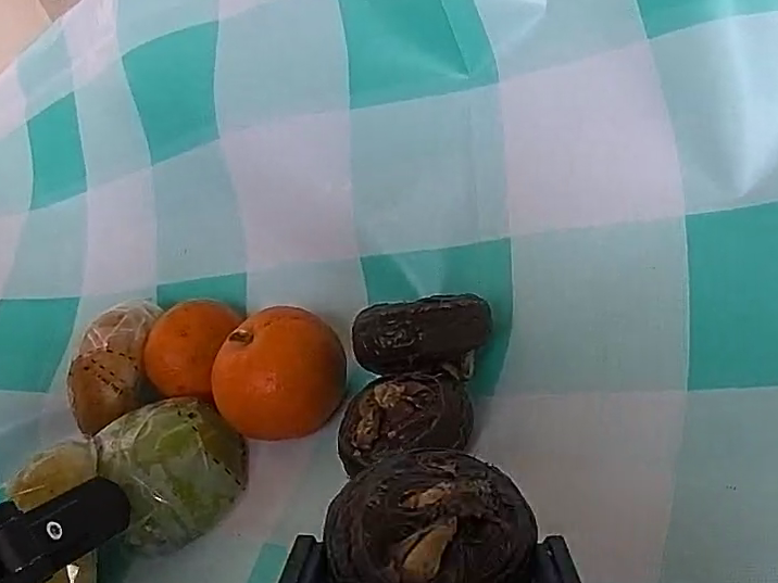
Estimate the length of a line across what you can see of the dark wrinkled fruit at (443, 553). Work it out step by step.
Real size ≈ 3.6 cm
Opposite edges: (328, 563), (534, 546)
Size in the image = √((534 - 328)² + (563 - 546)²) = 207 px
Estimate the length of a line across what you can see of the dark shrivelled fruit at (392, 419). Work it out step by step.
Real size ≈ 3.7 cm
Opposite edges: (338, 433), (470, 401)
Size in the image = √((470 - 338)² + (433 - 401)²) = 136 px
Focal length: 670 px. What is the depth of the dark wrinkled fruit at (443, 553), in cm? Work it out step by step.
Depth = focal length × real size / size in the image = 670 × 3.6 / 207 = 11.7 cm
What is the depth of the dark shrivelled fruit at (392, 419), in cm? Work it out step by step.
Depth = focal length × real size / size in the image = 670 × 3.7 / 136 = 18.2 cm
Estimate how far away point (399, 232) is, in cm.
23.3
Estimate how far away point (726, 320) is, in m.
0.170
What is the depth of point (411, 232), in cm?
23.1
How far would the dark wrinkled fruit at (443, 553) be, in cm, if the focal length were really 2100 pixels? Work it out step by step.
Depth = focal length × real size / size in the image = 2100 × 3.6 / 207 = 36.5 cm
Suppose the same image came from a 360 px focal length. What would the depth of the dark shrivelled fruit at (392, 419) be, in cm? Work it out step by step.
Depth = focal length × real size / size in the image = 360 × 3.7 / 136 = 9.8 cm
